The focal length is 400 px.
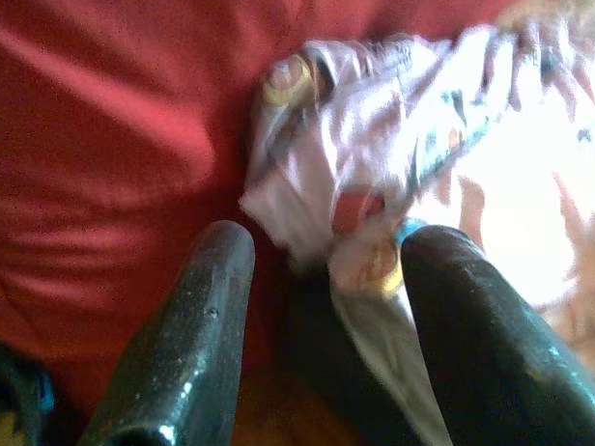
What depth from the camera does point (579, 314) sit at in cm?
33.0

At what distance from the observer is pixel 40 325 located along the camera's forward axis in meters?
0.412

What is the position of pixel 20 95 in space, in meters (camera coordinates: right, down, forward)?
(-0.152, -0.070, 0.212)

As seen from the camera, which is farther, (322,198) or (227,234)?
(322,198)

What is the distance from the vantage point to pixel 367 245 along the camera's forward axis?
1.253ft

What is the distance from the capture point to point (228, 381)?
67 mm

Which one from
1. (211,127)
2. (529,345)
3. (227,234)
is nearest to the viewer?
(529,345)

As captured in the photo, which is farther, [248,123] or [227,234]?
[248,123]

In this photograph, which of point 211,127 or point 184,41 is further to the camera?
point 211,127

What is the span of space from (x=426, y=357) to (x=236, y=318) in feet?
0.149

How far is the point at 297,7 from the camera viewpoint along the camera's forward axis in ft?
0.957

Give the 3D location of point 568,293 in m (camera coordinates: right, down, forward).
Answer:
(0.246, 0.065, 0.350)

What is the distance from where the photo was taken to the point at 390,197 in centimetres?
38.8

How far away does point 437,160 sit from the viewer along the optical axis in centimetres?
40.6

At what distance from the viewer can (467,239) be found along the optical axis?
89 mm

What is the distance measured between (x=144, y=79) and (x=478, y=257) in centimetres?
23.6

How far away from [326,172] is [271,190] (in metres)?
0.056

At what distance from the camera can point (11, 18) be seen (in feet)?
0.587

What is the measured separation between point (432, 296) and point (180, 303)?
0.172ft

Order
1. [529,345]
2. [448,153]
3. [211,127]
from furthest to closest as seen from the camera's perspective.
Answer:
1. [448,153]
2. [211,127]
3. [529,345]

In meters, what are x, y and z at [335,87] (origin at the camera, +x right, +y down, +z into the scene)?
(0.038, -0.140, 0.399)

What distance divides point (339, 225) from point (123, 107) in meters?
0.228
